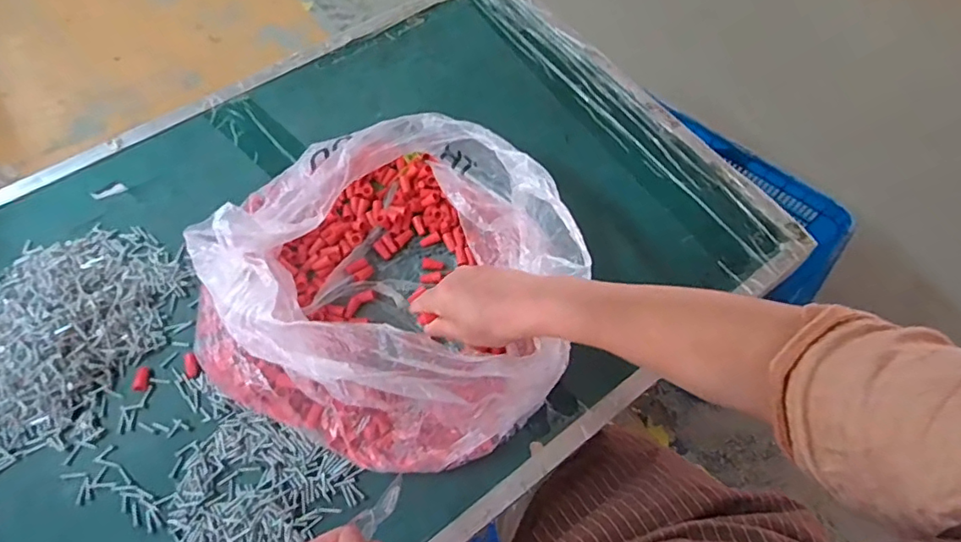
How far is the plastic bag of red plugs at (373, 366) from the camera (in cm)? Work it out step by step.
Endpoints: (192, 267), (592, 267)
Physical size ≈ 38.5 cm
Size in the image = 592 − 192 = 400 px
Focal length ≈ 550 px
Depth = focal length × physical size / size in the image = 550 × 38.5 / 400 = 52.9 cm
